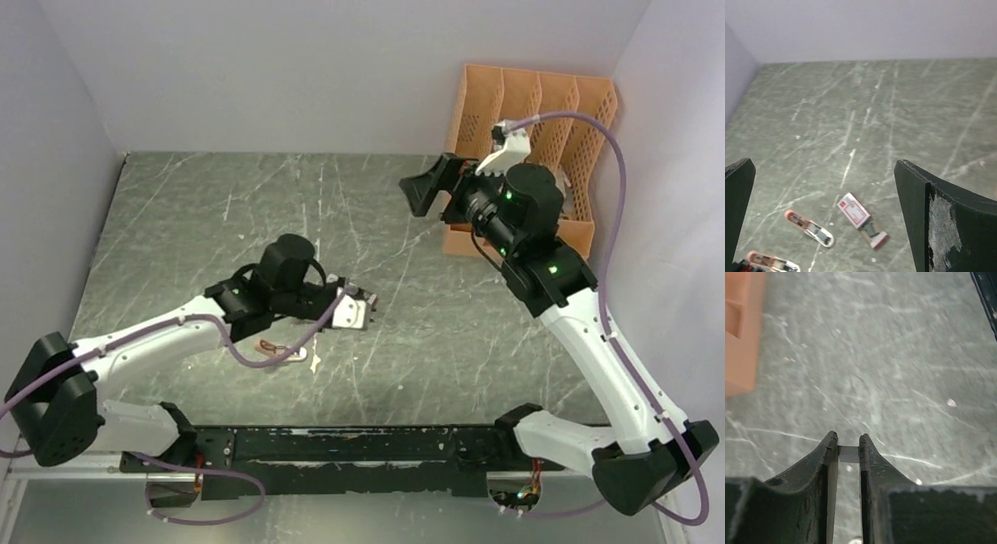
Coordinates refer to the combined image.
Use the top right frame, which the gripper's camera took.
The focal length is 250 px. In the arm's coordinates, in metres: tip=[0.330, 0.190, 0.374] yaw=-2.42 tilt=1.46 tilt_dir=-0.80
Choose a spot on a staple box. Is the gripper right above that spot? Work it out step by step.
Staple box: at (860, 216)
Where the gripper would land: (917, 249)
Error right in the picture ~ -0.098 m
Error up in the picture ~ 0.065 m
Picture right, in the arm's axes = (cos(yaw), sin(yaw)) = (cos(-2.42), sin(-2.42)) = (-0.751, -0.661)
Picture up, in the arm's axes = (-sin(yaw), cos(yaw)) = (0.661, -0.751)
Move = error right * picture right + error up * picture up = -0.098 * (-0.751, -0.661) + 0.065 * (0.661, -0.751) = (0.117, 0.016) m
New position = tip + move = (0.330, 0.190) + (0.117, 0.016) = (0.447, 0.206) m
Distance to move = sqrt(0.117**2 + 0.016**2) = 0.118 m
Lined up (within 0.02 m)? 0.118 >= 0.02, so no
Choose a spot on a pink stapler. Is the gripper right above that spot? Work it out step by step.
Pink stapler: at (811, 228)
Where the gripper would land: (917, 249)
Error right in the picture ~ -0.204 m
Error up in the picture ~ 0.051 m
Picture right, in the arm's axes = (cos(yaw), sin(yaw)) = (cos(-2.42), sin(-2.42)) = (-0.751, -0.661)
Picture up, in the arm's axes = (-sin(yaw), cos(yaw)) = (0.661, -0.751)
Move = error right * picture right + error up * picture up = -0.204 * (-0.751, -0.661) + 0.051 * (0.661, -0.751) = (0.187, 0.097) m
New position = tip + move = (0.330, 0.190) + (0.187, 0.097) = (0.517, 0.287) m
Distance to move = sqrt(0.187**2 + 0.097**2) = 0.211 m
Lined up (within 0.02 m)? 0.211 >= 0.02, so no
